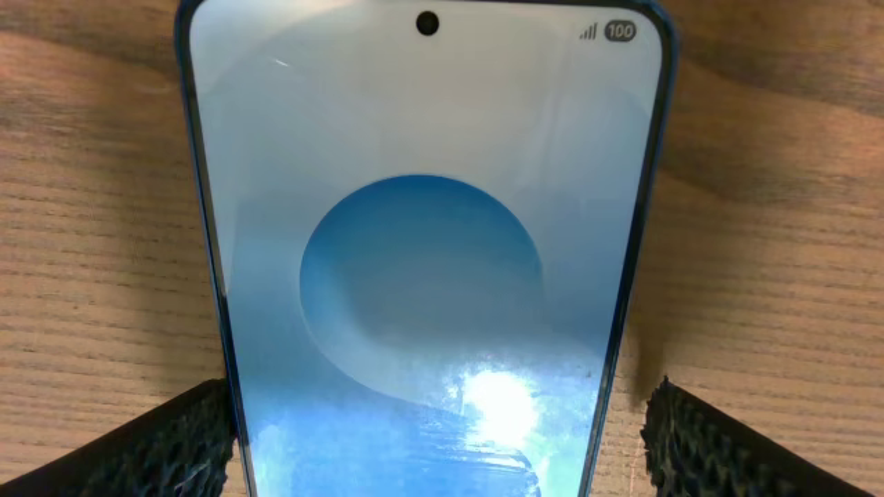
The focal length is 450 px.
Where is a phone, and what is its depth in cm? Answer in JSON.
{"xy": [424, 131], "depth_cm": 7.4}
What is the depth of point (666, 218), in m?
0.087
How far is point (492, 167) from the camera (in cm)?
7.7
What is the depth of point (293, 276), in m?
0.083
